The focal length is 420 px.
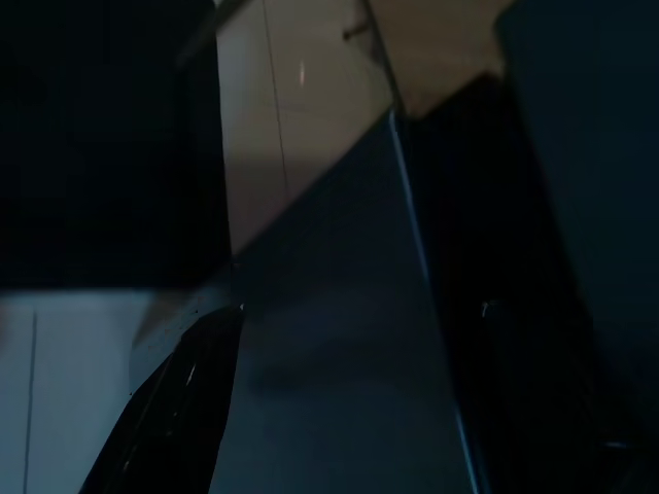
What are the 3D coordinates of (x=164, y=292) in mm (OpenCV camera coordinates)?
(-335, 104, 846)

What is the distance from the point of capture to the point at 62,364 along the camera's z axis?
29.30 inches

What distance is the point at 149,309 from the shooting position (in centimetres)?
82.9

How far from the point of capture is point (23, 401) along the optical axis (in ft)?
2.320

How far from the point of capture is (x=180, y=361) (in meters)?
0.082

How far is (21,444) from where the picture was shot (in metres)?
0.694

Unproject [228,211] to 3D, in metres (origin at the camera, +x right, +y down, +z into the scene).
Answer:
(-0.237, -0.070, 0.976)

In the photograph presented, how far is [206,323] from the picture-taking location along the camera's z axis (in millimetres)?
94

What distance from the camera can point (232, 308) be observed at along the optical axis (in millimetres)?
104

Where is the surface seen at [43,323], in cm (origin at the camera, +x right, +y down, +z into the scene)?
(-51.2, 14.7, 74.5)

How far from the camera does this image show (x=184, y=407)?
2.95 inches

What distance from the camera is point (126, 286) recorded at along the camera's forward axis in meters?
0.817
